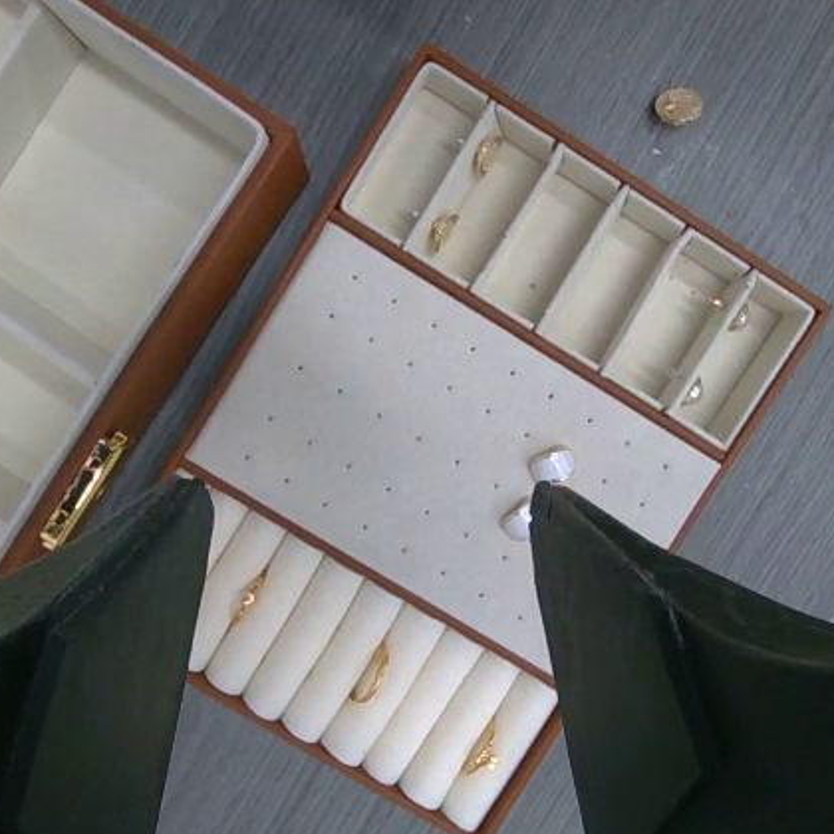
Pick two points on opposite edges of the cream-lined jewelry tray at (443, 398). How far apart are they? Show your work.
Physical size ≈ 20.9 cm
Edge pixels: (275, 727), (629, 176)
Size in pixels = √((629 - 275)² + (727 - 176)²) = 655 px
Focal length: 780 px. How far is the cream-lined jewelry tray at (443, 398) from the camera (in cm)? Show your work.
Depth = focal length · physical size / size in pixels = 780 · 20.9 / 655 = 24.9 cm
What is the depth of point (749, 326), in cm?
25.7
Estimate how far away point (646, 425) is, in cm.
24.7
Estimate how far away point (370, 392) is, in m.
0.25
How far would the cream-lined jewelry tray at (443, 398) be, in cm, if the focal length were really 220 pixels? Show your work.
Depth = focal length · physical size / size in pixels = 220 · 20.9 / 655 = 7.0 cm
